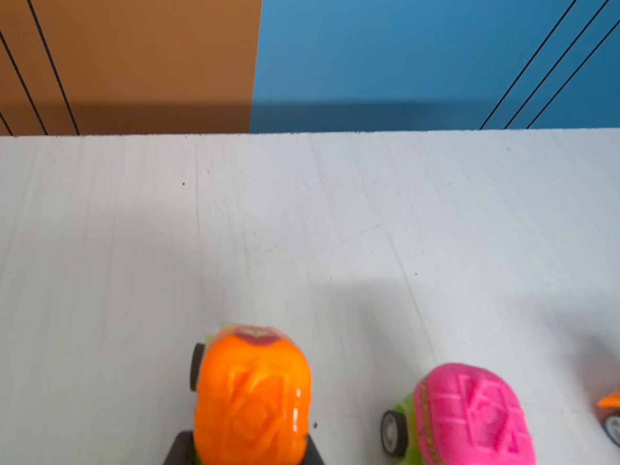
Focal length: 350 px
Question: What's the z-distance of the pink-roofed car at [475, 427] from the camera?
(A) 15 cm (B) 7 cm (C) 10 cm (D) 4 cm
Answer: (C)

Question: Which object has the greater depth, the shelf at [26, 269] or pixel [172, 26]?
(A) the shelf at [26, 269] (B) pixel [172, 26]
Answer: (B)

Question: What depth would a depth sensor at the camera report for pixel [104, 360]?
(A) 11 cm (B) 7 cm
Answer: (A)

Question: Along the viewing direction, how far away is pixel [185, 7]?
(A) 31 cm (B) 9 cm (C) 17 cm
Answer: (A)

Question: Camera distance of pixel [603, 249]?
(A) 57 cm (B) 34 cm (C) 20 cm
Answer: (C)

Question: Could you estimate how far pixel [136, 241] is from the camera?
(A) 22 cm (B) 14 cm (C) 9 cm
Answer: (B)

